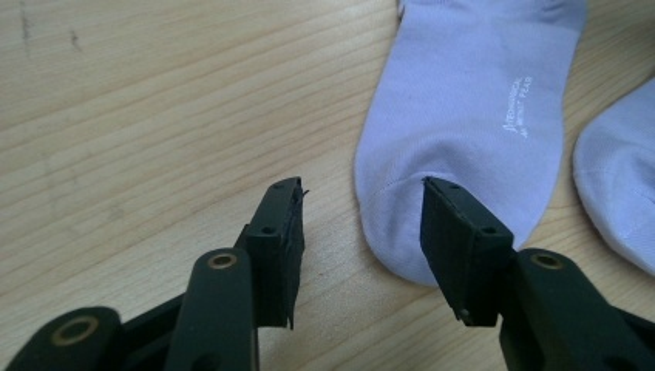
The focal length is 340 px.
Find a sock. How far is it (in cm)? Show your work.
Position in the image: (462, 127)
Edges: (367, 118), (560, 152)
Size in the image = √((560 − 367)² + (152 − 118)²) = 196 px
Physical size ≈ 8.0 cm
Distance from the camera = focal length × physical size ÷ size in the image = 340 × 8.0 ÷ 196 = 13.9 cm
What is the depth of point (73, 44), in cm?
16.4
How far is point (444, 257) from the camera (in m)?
0.084
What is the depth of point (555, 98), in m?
0.150
